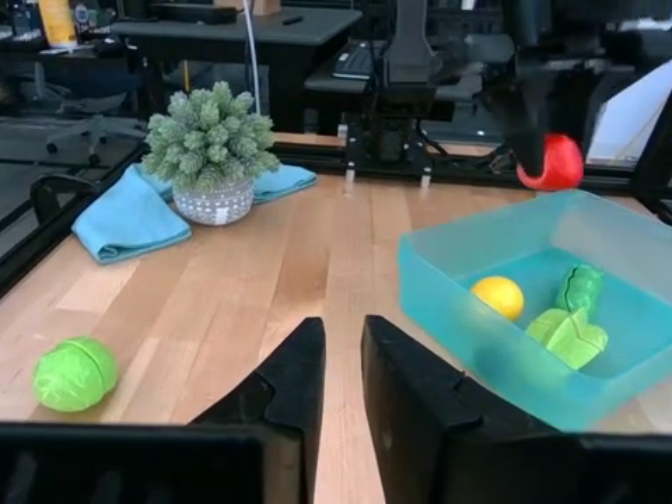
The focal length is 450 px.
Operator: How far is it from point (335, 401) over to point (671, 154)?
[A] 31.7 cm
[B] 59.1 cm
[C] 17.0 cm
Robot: [B] 59.1 cm
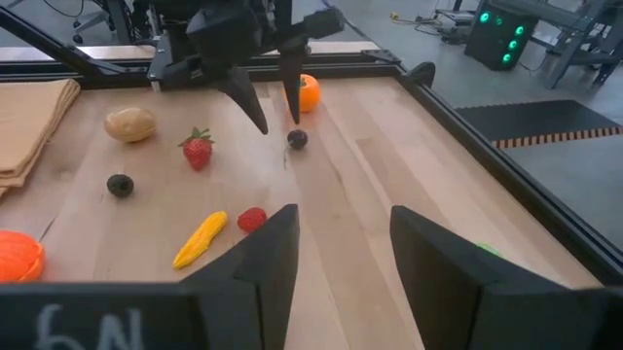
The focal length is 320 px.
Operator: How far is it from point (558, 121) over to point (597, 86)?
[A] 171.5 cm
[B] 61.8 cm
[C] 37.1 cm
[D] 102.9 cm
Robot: [D] 102.9 cm
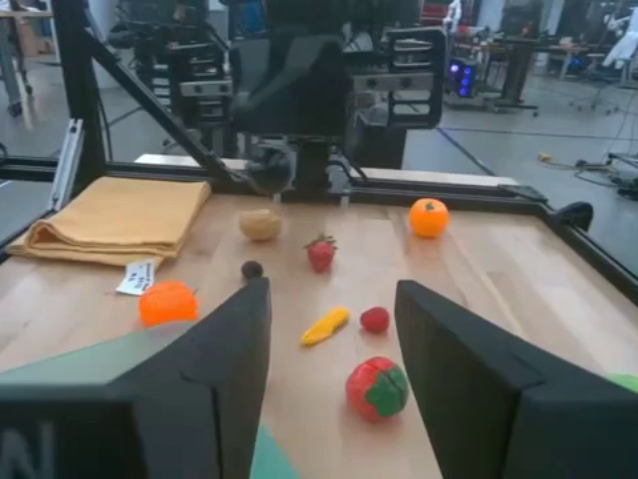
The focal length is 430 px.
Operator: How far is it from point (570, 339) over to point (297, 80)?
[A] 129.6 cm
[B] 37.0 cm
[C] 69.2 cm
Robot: [B] 37.0 cm
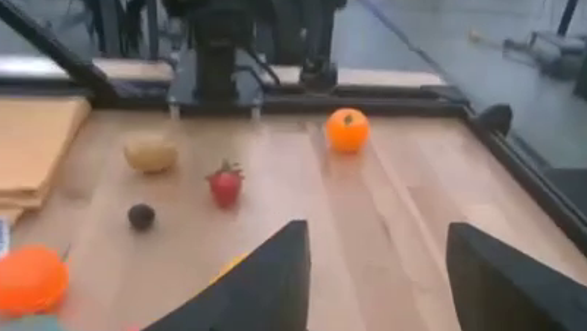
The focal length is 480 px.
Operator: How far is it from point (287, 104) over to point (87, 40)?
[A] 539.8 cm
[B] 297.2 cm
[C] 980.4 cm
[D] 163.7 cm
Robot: [B] 297.2 cm
